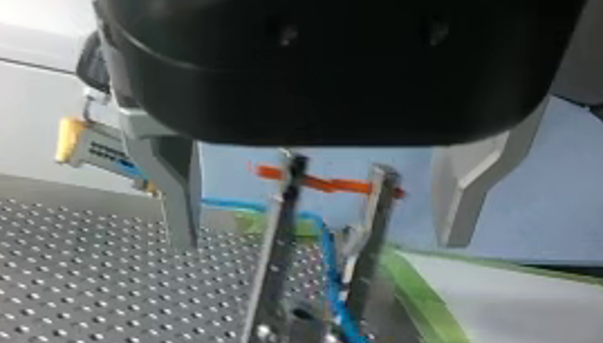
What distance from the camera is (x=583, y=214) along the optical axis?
840 mm

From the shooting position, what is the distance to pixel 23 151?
103.7 centimetres

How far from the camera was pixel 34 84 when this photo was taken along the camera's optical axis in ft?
3.313

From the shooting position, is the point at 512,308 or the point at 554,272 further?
the point at 554,272

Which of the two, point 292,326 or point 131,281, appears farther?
point 131,281

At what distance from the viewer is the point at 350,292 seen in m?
0.181

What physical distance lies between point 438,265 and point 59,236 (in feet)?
1.161

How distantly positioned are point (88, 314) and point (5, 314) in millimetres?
46

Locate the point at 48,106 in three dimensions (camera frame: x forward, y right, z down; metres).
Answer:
(1.024, -0.385, -0.099)

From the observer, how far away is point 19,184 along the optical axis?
583 mm

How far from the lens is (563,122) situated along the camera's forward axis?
107.8 cm

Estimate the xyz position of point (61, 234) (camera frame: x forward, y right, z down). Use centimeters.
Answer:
(50.3, -18.0, 4.7)

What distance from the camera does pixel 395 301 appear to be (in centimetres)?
53.5

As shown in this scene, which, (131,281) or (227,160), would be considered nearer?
(131,281)

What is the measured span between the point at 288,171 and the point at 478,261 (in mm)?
591

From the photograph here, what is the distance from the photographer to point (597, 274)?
30.45 inches

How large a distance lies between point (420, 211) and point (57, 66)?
59.1 centimetres

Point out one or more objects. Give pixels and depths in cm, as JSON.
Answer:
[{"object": "metal clip post", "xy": [267, 285], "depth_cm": 17.5}]
